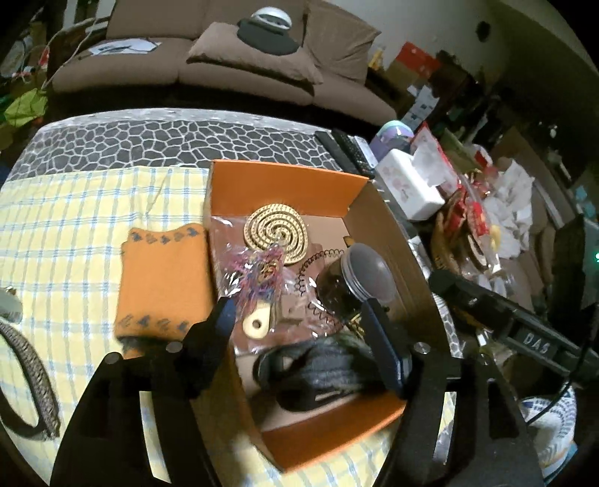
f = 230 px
[request] If you measured from the camera, how much farther would the surface at column 399, row 112 be than the surface at column 384, row 234?
[reply] 0.904 meters
[request] What's the camera's distance to the surface at column 243, row 375?
[reply] 0.204 meters
[request] Measure the surface at column 384, row 234 to the surface at column 181, row 86, straight line.
[reply] 0.887 meters
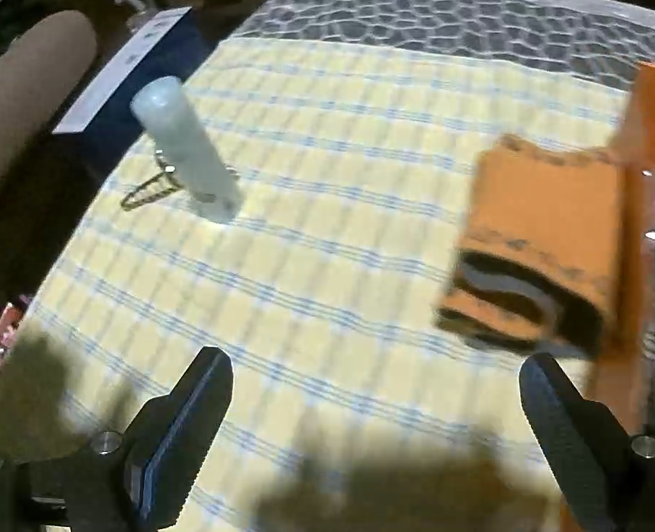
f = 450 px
[request] If you measured from the camera, how much farther would the surface at column 360, row 73 be than the surface at column 568, row 182?
[reply] 0.160 meters
[request] What's the camera's distance to the surface at column 599, row 68?
[reply] 0.345 meters
[request] Measure the surface at column 599, row 68 to the surface at column 360, row 73, straight line.
[reply] 0.241 meters
